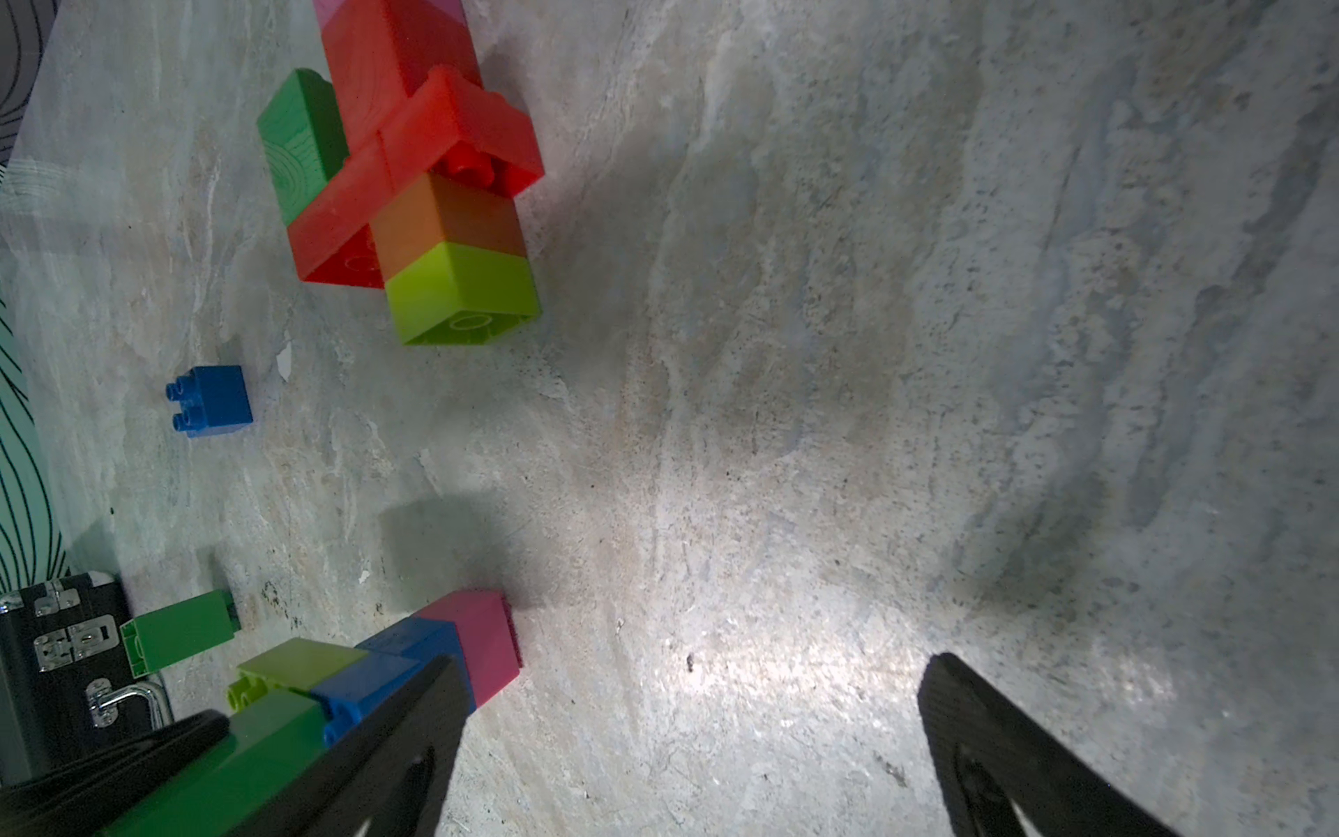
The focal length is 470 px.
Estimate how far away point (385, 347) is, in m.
0.204
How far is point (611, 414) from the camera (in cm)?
15.3
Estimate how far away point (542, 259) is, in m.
0.159
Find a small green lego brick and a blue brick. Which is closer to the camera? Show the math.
Small green lego brick: pixel (462, 294), depth ~ 13.7 cm
Blue brick: pixel (211, 388), depth ~ 25.7 cm
Comparison: 13.7 < 25.7
Closer to the camera: small green lego brick
